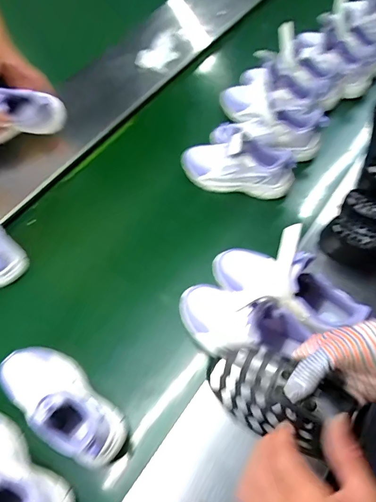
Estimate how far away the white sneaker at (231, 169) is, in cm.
81.2
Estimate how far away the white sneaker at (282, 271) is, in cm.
61.0
